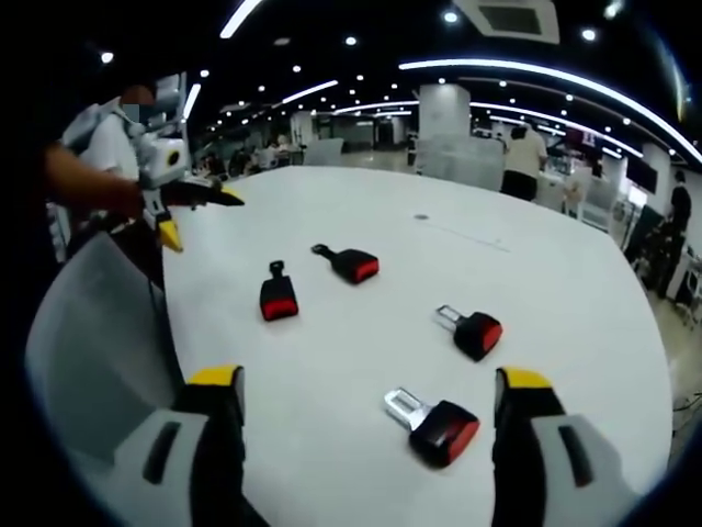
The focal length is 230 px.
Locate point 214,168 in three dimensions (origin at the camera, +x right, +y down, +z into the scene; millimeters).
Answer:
(-3304, -2272, 4126)

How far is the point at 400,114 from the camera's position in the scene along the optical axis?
5.21 m

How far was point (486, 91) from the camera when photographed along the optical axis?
4015 mm

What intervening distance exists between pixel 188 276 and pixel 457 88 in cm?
627.1

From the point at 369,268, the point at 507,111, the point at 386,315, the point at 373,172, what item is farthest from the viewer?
the point at 507,111

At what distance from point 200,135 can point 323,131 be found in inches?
141.06

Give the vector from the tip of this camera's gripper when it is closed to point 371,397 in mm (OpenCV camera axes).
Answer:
(7, 62, 71)

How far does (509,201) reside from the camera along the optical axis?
0.77 m

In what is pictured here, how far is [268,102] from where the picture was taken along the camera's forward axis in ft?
16.34

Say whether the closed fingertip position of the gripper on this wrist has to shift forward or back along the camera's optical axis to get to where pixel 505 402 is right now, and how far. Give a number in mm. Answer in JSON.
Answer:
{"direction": "back", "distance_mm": 70}

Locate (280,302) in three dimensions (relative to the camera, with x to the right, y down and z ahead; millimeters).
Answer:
(-102, 43, 281)

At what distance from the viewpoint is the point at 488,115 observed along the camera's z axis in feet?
15.36

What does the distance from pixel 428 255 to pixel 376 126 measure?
6414 millimetres

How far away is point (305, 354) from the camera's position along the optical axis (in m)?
0.24

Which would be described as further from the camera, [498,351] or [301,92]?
[301,92]

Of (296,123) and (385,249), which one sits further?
(296,123)

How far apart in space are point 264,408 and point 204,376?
6.40 inches

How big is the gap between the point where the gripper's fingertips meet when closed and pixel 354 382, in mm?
102

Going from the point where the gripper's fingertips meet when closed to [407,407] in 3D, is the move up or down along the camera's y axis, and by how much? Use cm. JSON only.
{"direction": "down", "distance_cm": 6.4}

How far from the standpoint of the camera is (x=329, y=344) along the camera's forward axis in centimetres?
25.7

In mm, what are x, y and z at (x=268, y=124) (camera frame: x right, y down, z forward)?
(-2658, -4164, 5359)

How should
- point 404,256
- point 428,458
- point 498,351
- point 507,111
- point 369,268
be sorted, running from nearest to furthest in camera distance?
1. point 428,458
2. point 498,351
3. point 369,268
4. point 404,256
5. point 507,111

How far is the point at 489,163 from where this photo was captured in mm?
1019

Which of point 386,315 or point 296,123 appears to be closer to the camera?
point 386,315

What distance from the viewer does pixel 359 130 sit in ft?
18.41

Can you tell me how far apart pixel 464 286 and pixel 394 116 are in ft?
21.46

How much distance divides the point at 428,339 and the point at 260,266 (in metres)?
0.32
